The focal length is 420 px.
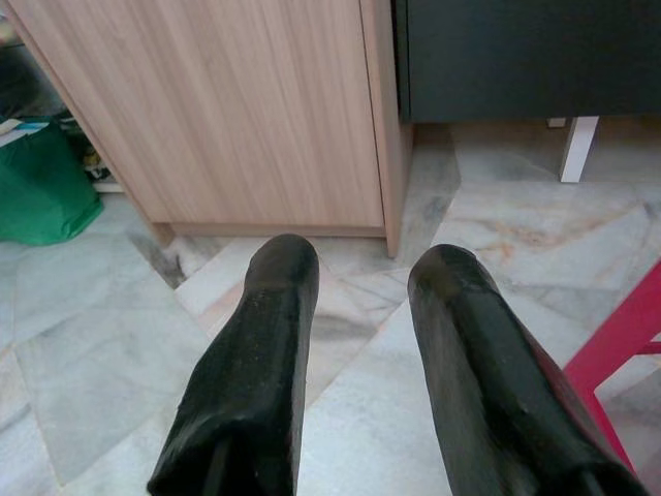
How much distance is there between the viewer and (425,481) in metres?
0.592

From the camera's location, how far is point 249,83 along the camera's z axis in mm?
671

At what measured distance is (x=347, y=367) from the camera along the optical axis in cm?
73.8

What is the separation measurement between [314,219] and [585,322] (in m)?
0.537

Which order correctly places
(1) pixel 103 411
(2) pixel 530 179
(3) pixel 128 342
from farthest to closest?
(2) pixel 530 179, (3) pixel 128 342, (1) pixel 103 411

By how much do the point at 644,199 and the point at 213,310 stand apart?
962 mm

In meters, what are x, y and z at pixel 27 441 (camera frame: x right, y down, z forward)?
(-0.543, 0.348, 0.744)

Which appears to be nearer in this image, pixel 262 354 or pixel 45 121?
pixel 262 354

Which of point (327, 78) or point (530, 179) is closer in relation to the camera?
point (327, 78)

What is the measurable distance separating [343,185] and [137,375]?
537 millimetres

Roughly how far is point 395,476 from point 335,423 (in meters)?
0.122

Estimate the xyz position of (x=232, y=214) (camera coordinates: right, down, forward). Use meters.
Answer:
(-0.215, -0.070, 0.910)

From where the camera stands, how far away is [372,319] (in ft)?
2.620

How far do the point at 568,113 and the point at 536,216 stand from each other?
23.5cm

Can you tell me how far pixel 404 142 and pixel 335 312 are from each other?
404 millimetres

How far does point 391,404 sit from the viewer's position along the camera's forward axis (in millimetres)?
678

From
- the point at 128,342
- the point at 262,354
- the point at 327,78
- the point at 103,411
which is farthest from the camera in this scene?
the point at 128,342

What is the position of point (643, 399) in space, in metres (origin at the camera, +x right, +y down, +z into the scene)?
(0.474, 0.232, 0.627)

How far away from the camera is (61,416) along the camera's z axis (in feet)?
2.513

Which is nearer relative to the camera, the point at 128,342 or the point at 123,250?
the point at 128,342

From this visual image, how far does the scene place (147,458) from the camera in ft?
2.247

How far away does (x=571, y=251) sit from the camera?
0.835 meters

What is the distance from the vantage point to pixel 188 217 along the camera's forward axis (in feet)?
3.117
